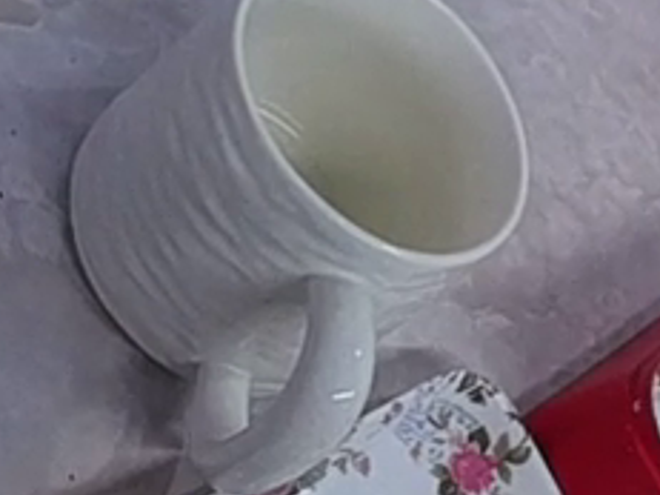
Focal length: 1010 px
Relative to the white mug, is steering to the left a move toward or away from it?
toward
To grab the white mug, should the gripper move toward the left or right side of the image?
left
